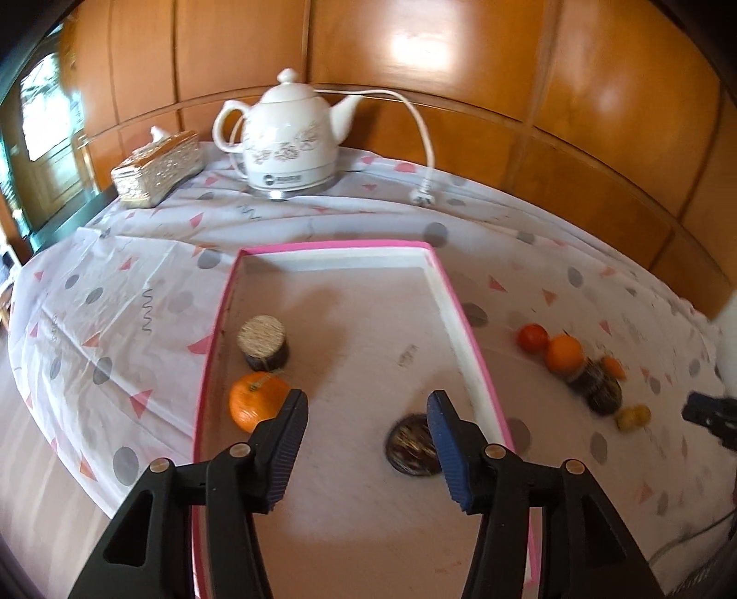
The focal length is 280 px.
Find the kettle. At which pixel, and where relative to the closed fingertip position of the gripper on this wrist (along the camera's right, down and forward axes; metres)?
(290,138), offset (-0.101, -0.277, 0.181)

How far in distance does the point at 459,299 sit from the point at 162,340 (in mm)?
286

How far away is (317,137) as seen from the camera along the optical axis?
1.072ft

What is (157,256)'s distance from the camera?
27.9cm

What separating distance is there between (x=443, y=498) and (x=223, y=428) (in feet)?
0.500

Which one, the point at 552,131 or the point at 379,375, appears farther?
the point at 552,131

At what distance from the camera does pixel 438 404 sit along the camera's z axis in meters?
0.100

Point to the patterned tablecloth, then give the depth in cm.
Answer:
[139, 294], 24.2 cm

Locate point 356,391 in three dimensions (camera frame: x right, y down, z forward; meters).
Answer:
(-0.007, 0.050, 0.196)

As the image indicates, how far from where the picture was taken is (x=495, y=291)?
0.284 meters

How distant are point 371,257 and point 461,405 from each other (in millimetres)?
161

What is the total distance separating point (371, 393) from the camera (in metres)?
0.195

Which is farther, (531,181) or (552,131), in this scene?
(531,181)

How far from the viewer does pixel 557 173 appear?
13.87 inches

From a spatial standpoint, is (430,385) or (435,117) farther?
(435,117)

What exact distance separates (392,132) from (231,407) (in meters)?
0.469

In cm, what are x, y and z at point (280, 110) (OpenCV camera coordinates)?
(-11.5, -28.3, 29.0)

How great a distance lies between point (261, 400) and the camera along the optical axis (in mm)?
151

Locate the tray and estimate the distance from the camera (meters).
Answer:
(454, 314), 0.220 meters

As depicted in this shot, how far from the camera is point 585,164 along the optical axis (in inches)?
12.41
